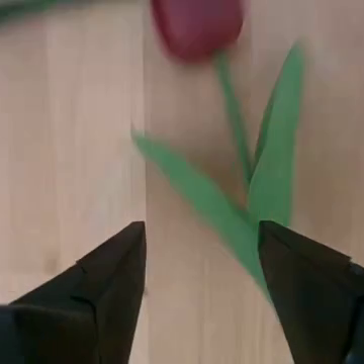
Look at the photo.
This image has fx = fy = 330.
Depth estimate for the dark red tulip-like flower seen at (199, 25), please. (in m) I'd estimate 0.13 m.
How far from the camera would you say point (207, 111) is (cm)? About 14 cm from the camera.
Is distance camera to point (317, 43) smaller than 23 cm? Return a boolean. true
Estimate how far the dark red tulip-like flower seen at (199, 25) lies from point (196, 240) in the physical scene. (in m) Best guess: 0.09 m.
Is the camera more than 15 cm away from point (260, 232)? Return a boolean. false
